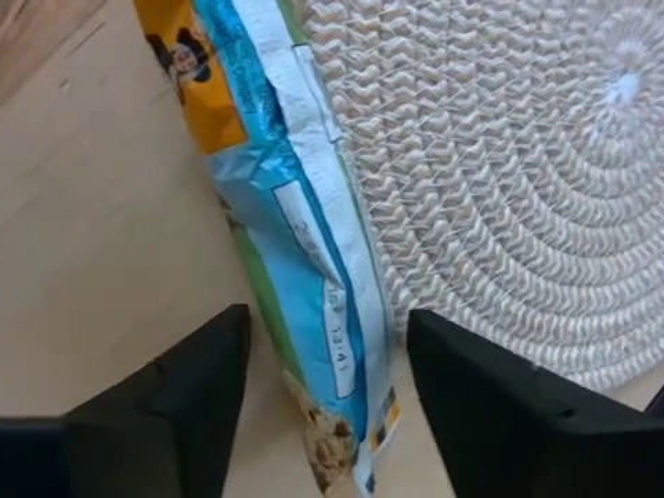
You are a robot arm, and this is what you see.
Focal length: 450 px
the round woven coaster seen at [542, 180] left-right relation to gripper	right
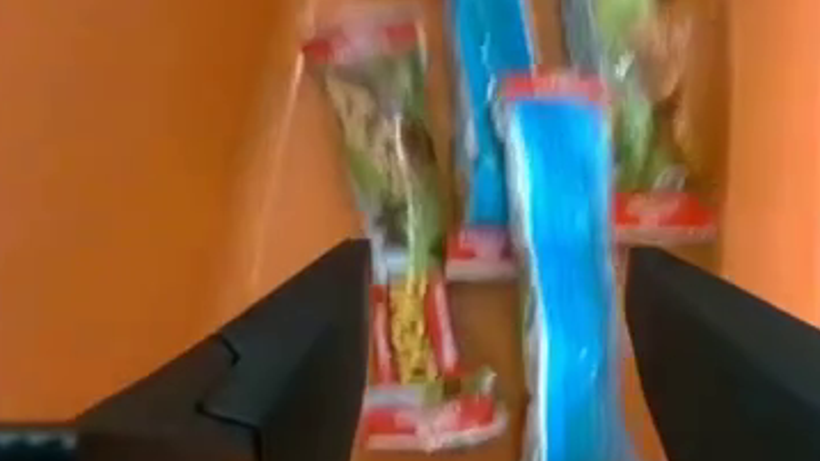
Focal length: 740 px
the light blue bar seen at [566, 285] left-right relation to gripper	right
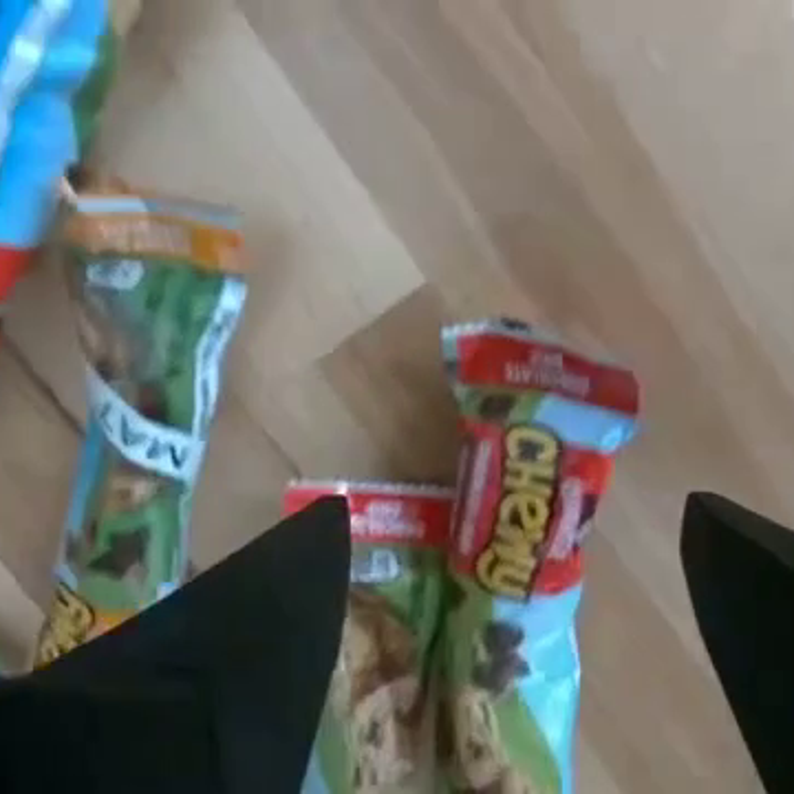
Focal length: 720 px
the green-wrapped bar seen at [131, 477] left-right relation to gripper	left
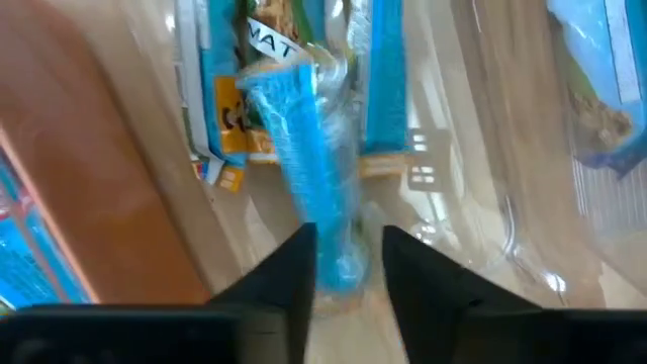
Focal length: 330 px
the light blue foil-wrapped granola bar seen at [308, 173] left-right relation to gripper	left
